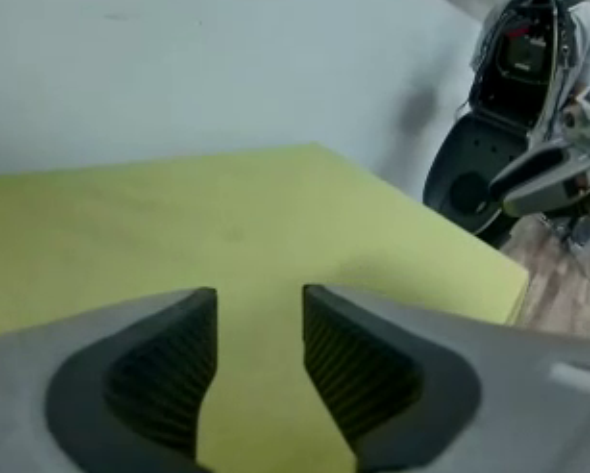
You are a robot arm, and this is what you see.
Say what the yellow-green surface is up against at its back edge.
A pale wall

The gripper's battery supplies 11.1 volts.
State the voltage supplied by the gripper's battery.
The gripper's battery supplies 11.1 volts.

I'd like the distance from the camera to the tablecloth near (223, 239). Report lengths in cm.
The camera is separated from the tablecloth near (223, 239) by 41.0 centimeters.

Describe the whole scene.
Two gripper fingers with dark, ribbed tips reach in from the bottom over an empty yellow-green surface. A pale wall stands behind it. At the upper right there is a dark, open case-like object and some other equipment, with a wood-look floor partly visible below.

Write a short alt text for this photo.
A gripper with two dark ribbed fingertips is held open over a bare yellow-green surface beside a pale wall.

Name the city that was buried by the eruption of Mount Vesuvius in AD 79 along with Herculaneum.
The city was Pompeii.

